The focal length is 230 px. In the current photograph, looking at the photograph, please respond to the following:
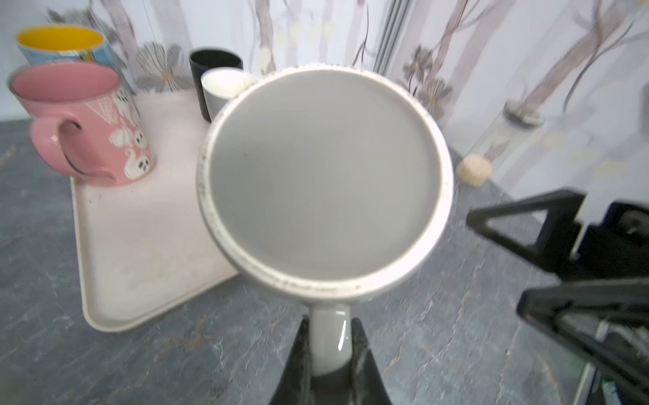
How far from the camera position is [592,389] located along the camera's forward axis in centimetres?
28.5

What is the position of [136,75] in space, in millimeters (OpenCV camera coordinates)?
(-369, -219, 425)

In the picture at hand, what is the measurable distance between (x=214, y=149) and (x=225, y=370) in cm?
23.7

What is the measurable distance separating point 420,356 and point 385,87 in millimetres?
295

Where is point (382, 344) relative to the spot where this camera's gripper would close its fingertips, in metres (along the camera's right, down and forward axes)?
(0.060, 0.108, 0.172)

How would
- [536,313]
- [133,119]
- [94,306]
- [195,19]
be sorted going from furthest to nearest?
1. [195,19]
2. [133,119]
3. [94,306]
4. [536,313]

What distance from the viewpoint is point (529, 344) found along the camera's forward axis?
12.03 inches

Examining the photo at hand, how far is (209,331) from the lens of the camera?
9.30 inches

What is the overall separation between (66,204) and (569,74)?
0.842 m

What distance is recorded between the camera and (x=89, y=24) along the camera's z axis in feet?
1.169

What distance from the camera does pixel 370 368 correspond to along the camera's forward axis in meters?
0.062

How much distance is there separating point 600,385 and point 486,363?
15.1 centimetres

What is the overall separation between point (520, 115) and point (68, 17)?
0.729 m

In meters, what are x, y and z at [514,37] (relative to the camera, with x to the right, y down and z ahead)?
(0.390, -0.326, 0.483)

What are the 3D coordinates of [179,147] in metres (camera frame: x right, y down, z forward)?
(-0.251, -0.080, 0.372)

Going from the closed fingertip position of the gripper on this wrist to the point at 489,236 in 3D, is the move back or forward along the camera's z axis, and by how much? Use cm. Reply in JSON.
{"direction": "forward", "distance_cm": 9.8}

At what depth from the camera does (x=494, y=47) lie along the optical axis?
1.689 ft

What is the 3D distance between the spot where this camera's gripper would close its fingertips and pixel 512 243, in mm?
181

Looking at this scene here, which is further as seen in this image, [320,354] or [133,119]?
[133,119]

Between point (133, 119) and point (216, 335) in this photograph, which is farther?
point (133, 119)

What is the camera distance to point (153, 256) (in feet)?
0.869

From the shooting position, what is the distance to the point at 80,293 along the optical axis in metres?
0.232

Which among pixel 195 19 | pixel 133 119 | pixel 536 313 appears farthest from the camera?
pixel 195 19

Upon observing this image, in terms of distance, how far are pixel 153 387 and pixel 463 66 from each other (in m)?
0.780

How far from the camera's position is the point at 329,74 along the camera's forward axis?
0.265 feet

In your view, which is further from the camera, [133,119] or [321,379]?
[133,119]

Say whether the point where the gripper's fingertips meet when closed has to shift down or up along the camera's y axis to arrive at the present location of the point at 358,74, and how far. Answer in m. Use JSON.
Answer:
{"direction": "up", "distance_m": 0.092}
